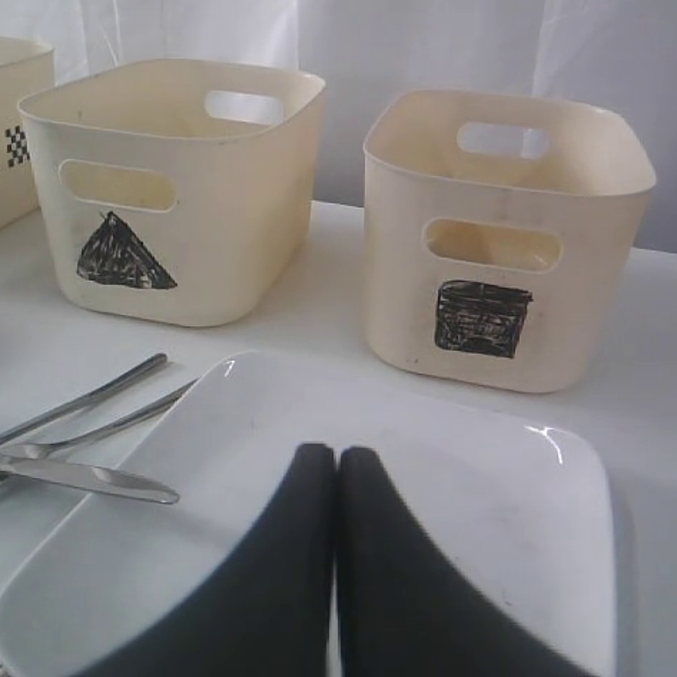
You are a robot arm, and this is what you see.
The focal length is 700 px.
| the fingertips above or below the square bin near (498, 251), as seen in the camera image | below |
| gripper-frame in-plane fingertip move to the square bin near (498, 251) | right 128 millimetres, down 75 millimetres |
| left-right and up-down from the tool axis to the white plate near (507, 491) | right 92 millimetres, down 147 millimetres |
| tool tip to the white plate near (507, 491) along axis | 209 millimetres |
